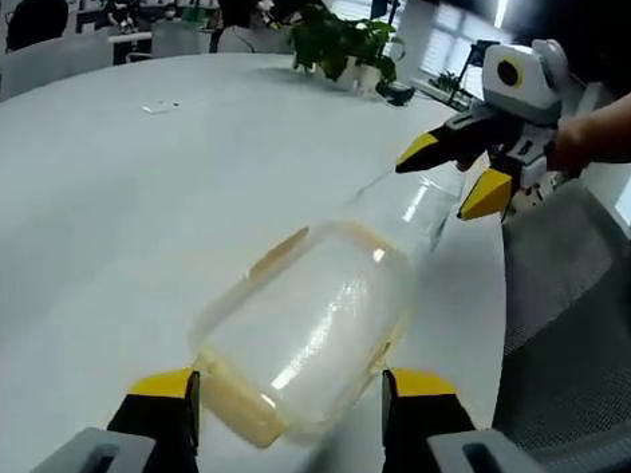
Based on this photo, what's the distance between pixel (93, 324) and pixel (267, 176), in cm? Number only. 23.8
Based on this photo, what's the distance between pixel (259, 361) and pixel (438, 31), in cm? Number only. 554.8
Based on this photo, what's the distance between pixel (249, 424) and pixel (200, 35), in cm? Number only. 283.7
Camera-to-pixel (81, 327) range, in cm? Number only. 12.9
